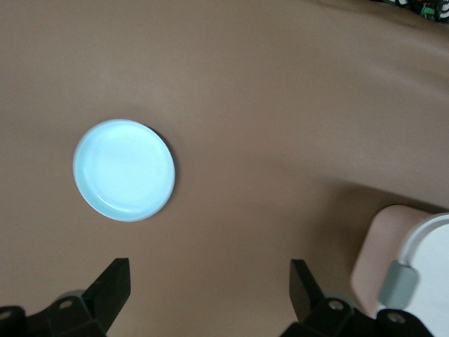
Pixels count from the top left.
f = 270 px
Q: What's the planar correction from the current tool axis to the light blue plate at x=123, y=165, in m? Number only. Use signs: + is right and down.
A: (-0.181, -0.044)
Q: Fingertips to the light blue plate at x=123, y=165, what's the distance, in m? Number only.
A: 0.390
